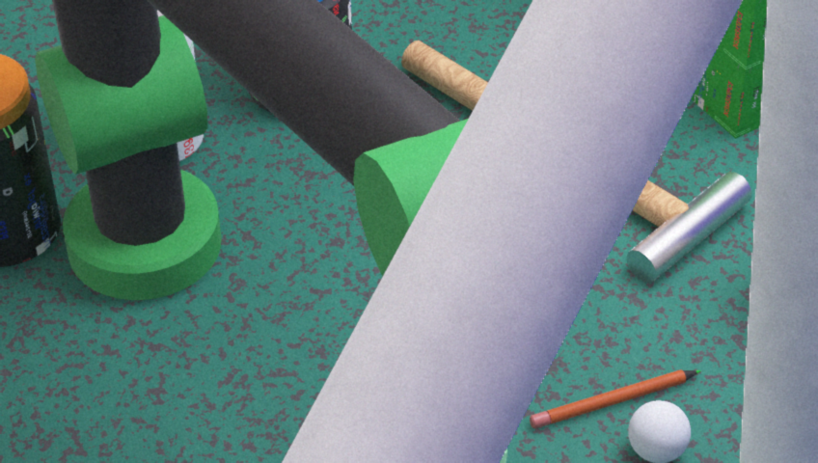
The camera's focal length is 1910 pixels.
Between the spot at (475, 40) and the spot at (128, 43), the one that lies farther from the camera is the spot at (475, 40).
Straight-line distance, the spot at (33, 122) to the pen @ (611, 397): 43 centimetres.
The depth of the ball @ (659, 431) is 121 centimetres.
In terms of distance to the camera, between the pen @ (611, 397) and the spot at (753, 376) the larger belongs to the pen @ (611, 397).
